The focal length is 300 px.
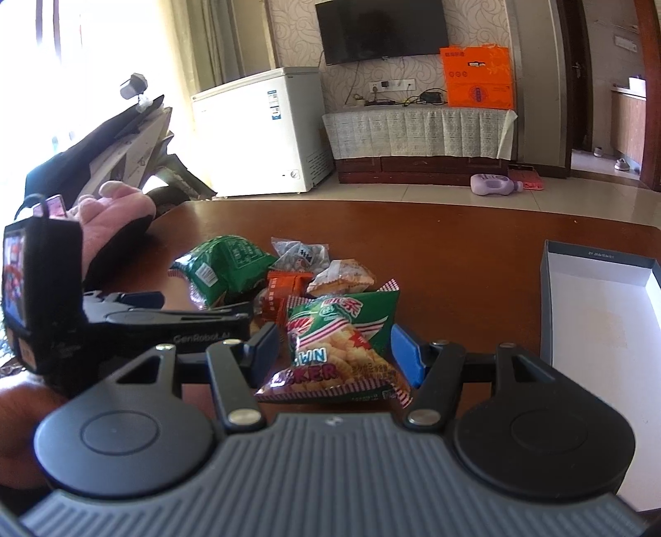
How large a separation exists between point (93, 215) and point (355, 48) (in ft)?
6.95

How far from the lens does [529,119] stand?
1717mm

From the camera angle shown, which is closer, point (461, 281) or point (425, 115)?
point (461, 281)

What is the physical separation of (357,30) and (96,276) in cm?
224.5

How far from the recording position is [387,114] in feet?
5.84

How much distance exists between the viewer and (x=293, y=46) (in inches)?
82.84

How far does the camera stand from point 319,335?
207mm

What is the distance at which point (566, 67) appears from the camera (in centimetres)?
137.4

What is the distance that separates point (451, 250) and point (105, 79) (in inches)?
85.79

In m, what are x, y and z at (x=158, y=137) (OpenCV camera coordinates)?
(-0.761, -0.486, 1.062)

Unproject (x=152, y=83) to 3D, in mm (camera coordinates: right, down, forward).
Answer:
(-1339, -1226, 1648)

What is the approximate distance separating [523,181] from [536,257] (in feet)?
5.53

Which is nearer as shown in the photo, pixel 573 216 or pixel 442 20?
pixel 573 216

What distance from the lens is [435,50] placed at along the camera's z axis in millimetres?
1712

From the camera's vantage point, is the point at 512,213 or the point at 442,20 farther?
the point at 442,20

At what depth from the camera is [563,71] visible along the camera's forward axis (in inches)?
54.82

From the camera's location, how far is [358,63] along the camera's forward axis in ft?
6.62

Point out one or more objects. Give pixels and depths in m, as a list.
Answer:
- green prawn-cracker bag (342, 351): 0.194 m
